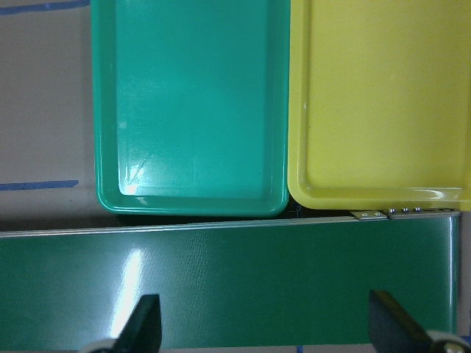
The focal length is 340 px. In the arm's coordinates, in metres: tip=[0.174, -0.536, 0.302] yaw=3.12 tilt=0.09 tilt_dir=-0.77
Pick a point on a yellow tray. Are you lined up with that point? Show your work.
Yellow tray: at (380, 135)
Spot straight below the gripper: (261, 210)
Error right in the picture ~ 0.155 m
Error up in the picture ~ 0.092 m
Picture right, in the arm's axes = (cos(yaw), sin(yaw)) = (cos(3.12), sin(3.12)) = (-1.000, 0.022)
Picture up, in the arm's axes = (-sin(yaw), cos(yaw)) = (-0.022, -1.000)
Move = error right * picture right + error up * picture up = 0.155 * (-1.000, 0.022) + 0.092 * (-0.022, -1.000) = (-0.157, -0.089) m
Target = tip + move = (0.174, -0.536) + (-0.157, -0.089) = (0.017, -0.625) m
Length of the move = sqrt((-0.157)**2 + (-0.089)**2) = 0.180 m
Lined up (within 0.02 m)? 0.180 >= 0.02, so no
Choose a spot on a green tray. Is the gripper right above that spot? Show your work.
Green tray: at (190, 73)
Spot straight below the gripper: (261, 210)
Error right in the picture ~ -0.090 m
Error up in the picture ~ 0.180 m
Picture right, in the arm's axes = (cos(yaw), sin(yaw)) = (cos(3.12), sin(3.12)) = (-1.000, 0.022)
Picture up, in the arm's axes = (-sin(yaw), cos(yaw)) = (-0.022, -1.000)
Move = error right * picture right + error up * picture up = -0.090 * (-1.000, 0.022) + 0.180 * (-0.022, -1.000) = (0.086, -0.182) m
Target = tip + move = (0.174, -0.536) + (0.086, -0.182) = (0.260, -0.718) m
Length of the move = sqrt(0.086**2 + (-0.182)**2) = 0.201 m
Lined up (within 0.02 m)? 0.201 >= 0.02, so no
